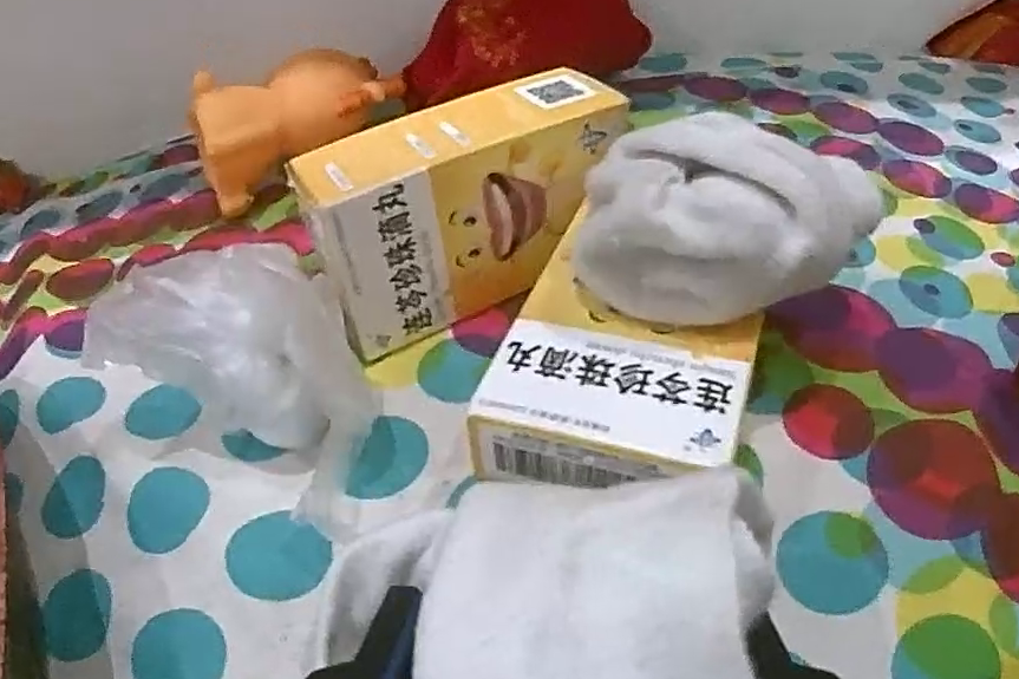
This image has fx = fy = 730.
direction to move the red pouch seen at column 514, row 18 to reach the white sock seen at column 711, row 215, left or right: right
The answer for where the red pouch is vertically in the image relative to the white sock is up.
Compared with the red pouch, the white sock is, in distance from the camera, closer.
